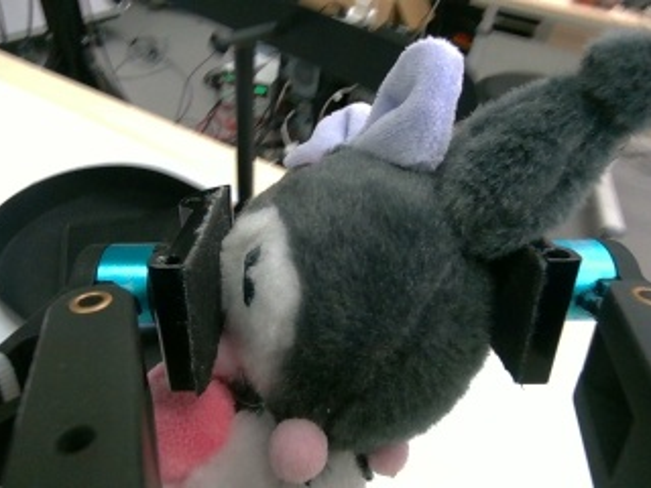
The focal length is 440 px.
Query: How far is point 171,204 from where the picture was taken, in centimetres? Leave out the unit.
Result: 35.7
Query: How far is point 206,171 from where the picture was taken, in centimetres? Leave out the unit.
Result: 41.4
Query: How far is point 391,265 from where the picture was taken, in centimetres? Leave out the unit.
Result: 8.2
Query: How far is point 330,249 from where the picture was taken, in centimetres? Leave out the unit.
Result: 8.3
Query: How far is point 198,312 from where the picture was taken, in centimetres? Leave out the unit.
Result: 8.1
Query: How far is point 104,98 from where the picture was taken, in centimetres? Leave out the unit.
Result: 48.7
